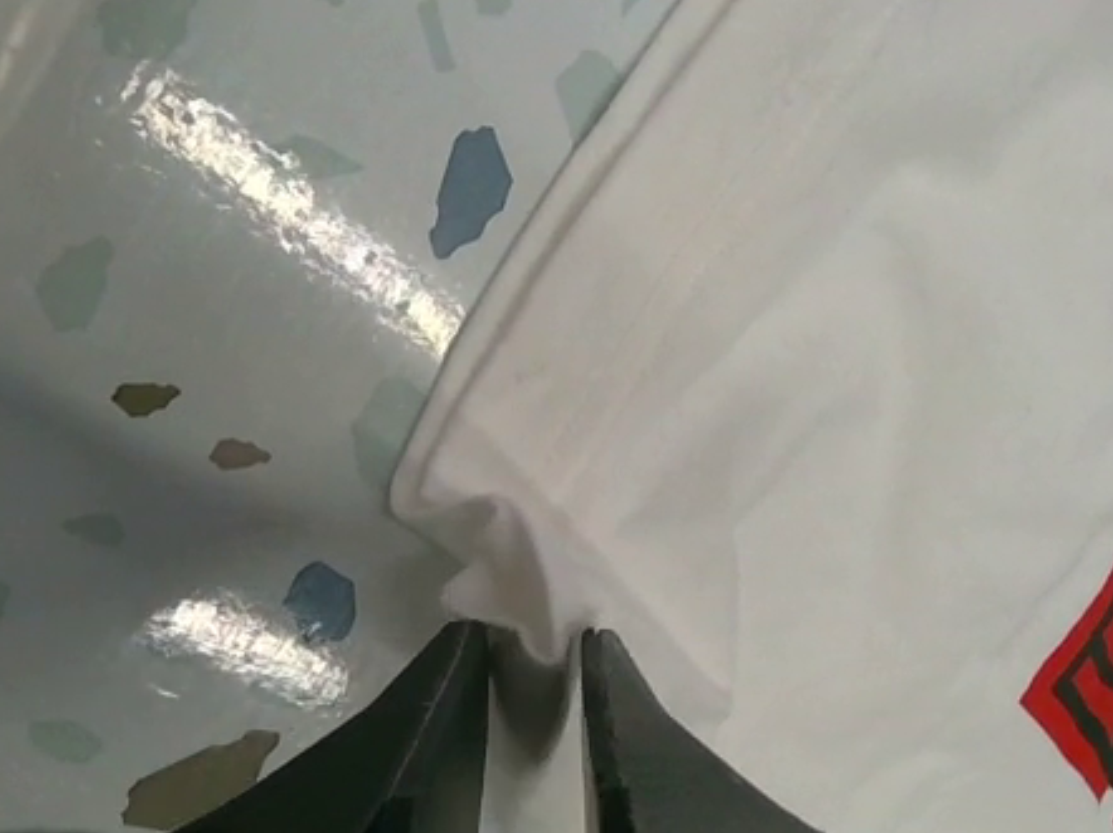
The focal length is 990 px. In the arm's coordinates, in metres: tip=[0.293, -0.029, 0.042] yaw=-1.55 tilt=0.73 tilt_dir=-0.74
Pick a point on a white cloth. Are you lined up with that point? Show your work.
White cloth: at (817, 401)
Spot straight below the gripper: (434, 564)
Offset right in the picture ≈ 0.091 m
Offset up in the picture ≈ 0.018 m
Picture right, in the arm's axes = (cos(yaw), sin(yaw)) = (cos(-1.55), sin(-1.55)) = (0.021, -1.000)
Picture up, in the arm's axes = (-sin(yaw), cos(yaw)) = (1.000, 0.021)
Move = offset right × picture right + offset up × picture up = 0.091 × (0.021, -1.000) + 0.018 × (1.000, 0.021) = (0.020, -0.091) m
Goal = tip + move = (0.293, -0.029) + (0.020, -0.091) = (0.313, -0.120) m
Length of the move = √(0.020² + (-0.091)²) = 0.093 m
Lined up (within 0.02 m)? 0.093 ≥ 0.02, so no
